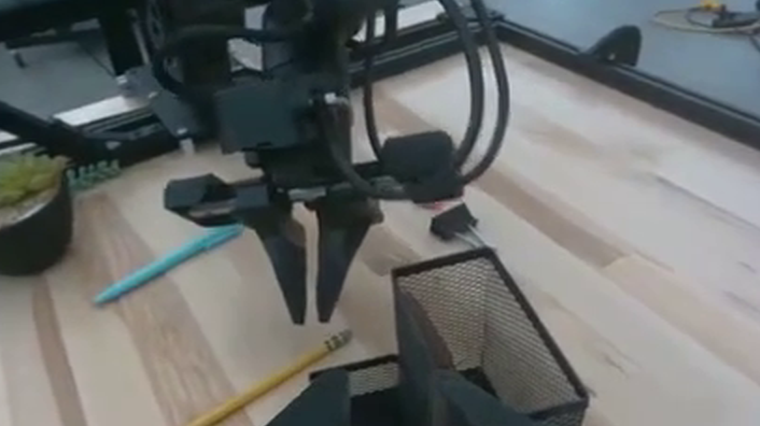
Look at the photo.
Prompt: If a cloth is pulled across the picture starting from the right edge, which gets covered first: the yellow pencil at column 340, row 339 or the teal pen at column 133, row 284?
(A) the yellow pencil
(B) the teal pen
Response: (A) the yellow pencil

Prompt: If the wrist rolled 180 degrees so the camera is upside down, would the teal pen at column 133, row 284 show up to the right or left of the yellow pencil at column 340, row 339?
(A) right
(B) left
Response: (A) right

